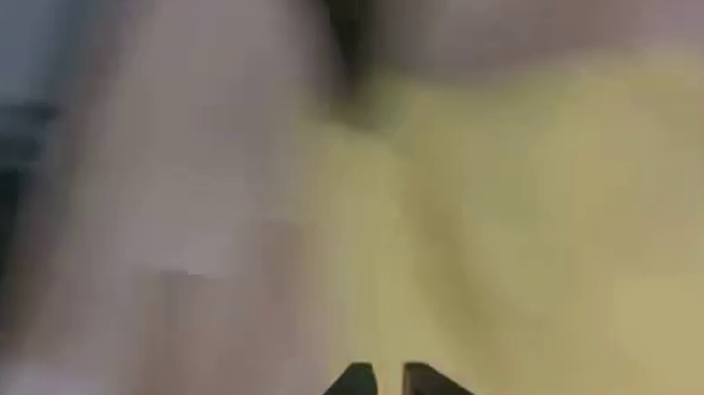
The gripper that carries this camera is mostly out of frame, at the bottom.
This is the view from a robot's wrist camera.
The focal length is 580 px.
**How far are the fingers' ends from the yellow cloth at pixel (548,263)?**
My estimate: 12.6 cm.

